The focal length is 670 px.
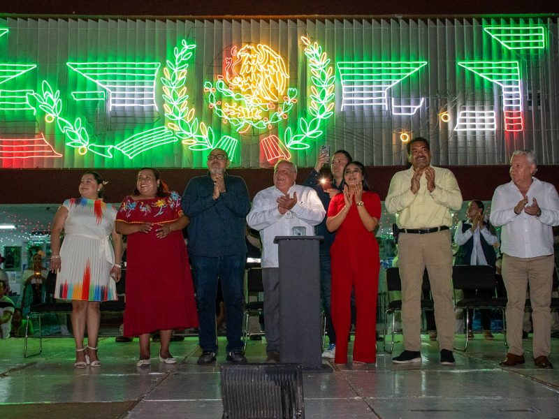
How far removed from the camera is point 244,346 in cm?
703

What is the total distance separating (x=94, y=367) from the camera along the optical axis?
5.69m

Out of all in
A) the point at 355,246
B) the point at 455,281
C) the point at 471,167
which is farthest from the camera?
the point at 471,167

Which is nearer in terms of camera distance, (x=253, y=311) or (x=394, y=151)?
(x=253, y=311)

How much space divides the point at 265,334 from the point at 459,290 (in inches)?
156

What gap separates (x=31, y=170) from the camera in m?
9.72

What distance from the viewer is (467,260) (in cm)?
902

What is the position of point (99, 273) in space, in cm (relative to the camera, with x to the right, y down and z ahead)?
(-159, 56, 595)

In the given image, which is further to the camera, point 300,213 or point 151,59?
point 151,59

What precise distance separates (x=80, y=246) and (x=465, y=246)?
17.2 ft

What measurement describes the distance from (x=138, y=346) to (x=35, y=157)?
3.66 m

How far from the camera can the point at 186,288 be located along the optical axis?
5.91 metres

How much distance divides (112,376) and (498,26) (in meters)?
7.92

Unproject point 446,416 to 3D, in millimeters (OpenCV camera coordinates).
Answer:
(852, 1054, 3432)

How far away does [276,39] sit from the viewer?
33.3ft

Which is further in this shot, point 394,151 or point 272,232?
point 394,151

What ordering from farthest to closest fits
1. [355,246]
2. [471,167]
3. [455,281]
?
[471,167], [455,281], [355,246]

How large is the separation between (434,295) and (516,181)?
120 cm

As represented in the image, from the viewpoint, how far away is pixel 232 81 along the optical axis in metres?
9.98

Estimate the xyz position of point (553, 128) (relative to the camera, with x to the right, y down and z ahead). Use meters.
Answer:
(4.08, -1.20, 10.03)

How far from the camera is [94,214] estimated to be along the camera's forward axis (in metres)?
6.02

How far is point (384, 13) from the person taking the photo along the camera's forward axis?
10.1 m

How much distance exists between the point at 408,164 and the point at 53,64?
6.20 metres
